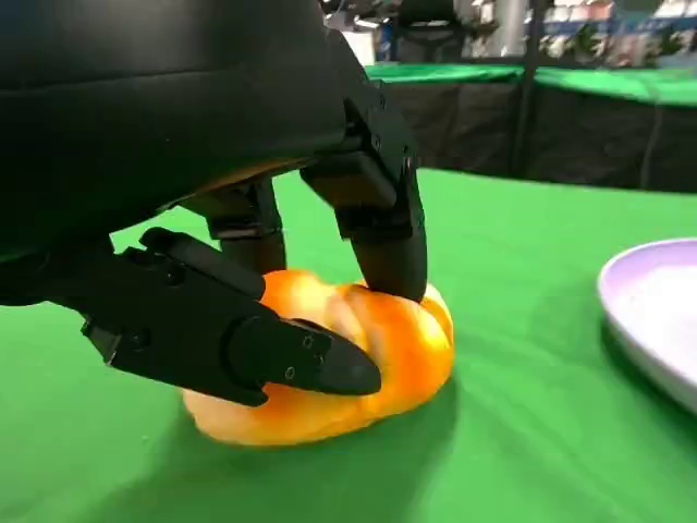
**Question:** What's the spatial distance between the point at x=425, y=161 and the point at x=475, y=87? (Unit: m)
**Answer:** 0.180

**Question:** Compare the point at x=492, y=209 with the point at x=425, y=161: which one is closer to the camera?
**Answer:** point at x=492, y=209

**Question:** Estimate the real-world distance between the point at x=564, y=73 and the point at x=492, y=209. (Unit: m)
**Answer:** 0.662

